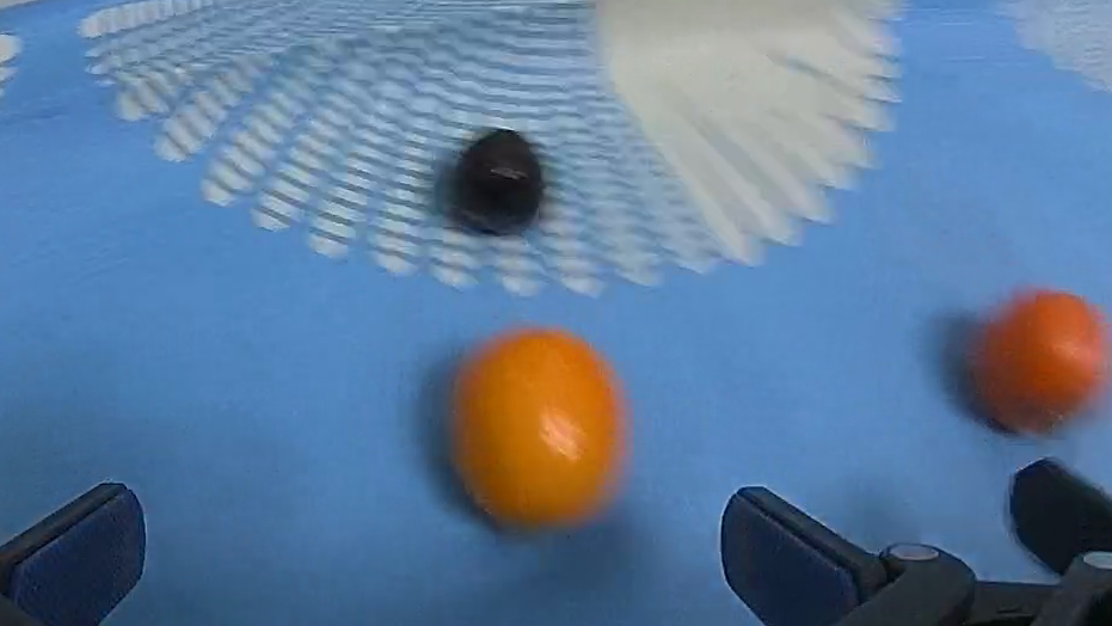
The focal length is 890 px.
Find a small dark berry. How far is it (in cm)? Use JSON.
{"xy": [493, 183], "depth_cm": 20.9}
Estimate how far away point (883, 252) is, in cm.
22.1
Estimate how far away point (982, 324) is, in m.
0.21
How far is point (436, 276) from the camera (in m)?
0.21
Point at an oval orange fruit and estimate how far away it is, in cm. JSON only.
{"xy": [540, 425], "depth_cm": 16.5}
